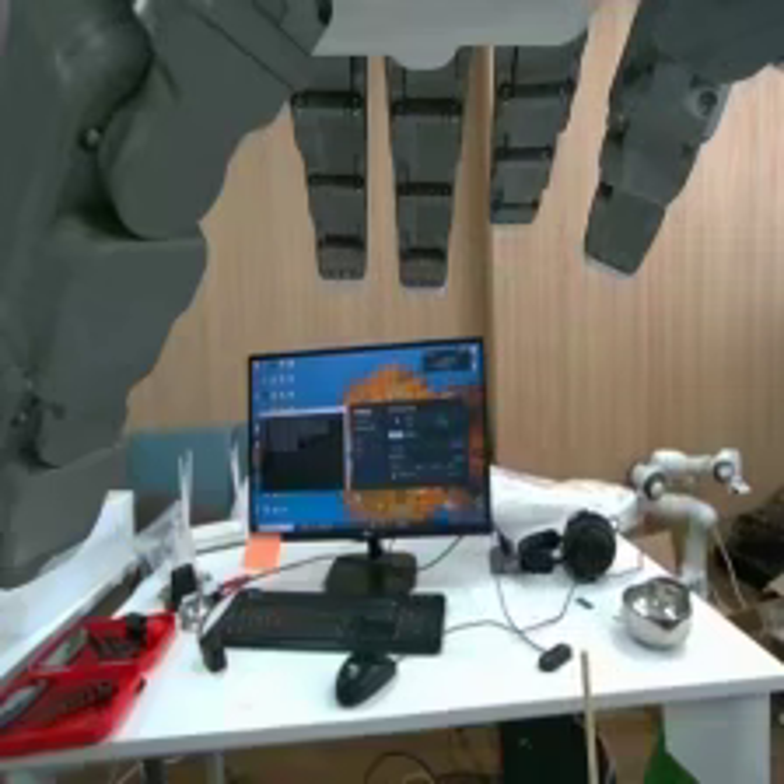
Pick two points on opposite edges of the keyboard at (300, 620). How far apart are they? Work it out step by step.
True size ≈ 43.4 cm
Edge pixels: (222, 617), (442, 626)
Apparent size = √((442 − 222)² + (626 − 617)²) = 220 px
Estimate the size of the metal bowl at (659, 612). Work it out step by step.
True size ≈ 11.0 cm
Edge pixels: (624, 612), (691, 612)
Apparent size = 691 − 624 = 67 px
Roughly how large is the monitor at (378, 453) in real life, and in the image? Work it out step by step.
True size ≈ 54.3 cm
Edge pixels: (250, 453), (488, 453)
Apparent size = 488 − 250 = 238 px
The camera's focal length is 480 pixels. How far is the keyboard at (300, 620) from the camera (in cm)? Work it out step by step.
Depth = focal length × true size ÷ apparent size = 480 × 43.4 ÷ 220 = 94.7 cm
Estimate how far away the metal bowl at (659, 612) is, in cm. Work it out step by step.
Depth = focal length × true size ÷ apparent size = 480 × 11.0 ÷ 67 = 78.8 cm
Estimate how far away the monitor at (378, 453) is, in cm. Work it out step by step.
Depth = focal length × true size ÷ apparent size = 480 × 54.3 ÷ 238 = 109.5 cm
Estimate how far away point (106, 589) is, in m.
1.18
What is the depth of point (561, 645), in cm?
80.1
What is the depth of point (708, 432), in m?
2.81
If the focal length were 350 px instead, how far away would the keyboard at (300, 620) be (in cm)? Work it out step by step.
Depth = focal length × true size ÷ apparent size = 350 × 43.4 ÷ 220 = 69.0 cm
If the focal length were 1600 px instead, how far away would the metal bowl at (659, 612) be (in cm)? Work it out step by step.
Depth = focal length × true size ÷ apparent size = 1600 × 11.0 ÷ 67 = 262.7 cm
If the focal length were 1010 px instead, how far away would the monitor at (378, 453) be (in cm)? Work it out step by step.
Depth = focal length × true size ÷ apparent size = 1010 × 54.3 ÷ 238 = 230.4 cm
